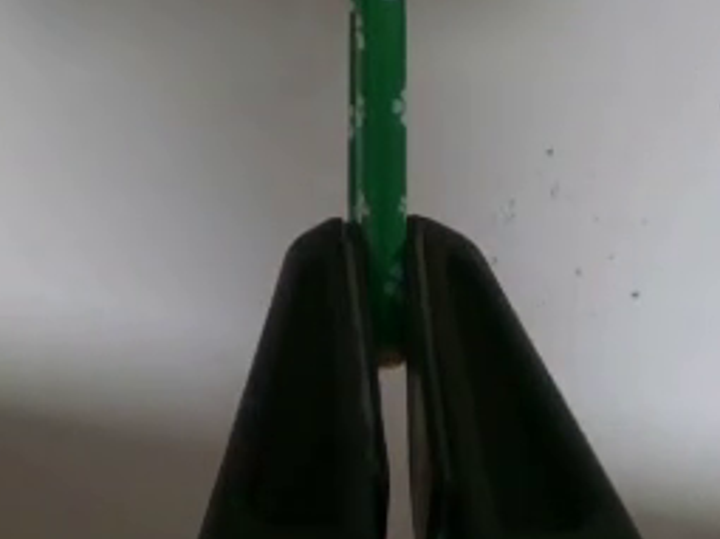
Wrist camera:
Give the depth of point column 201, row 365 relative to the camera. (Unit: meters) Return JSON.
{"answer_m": 0.209}
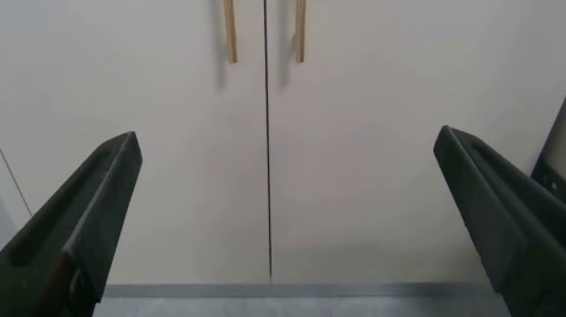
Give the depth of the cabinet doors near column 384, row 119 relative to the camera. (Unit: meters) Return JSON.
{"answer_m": 0.523}
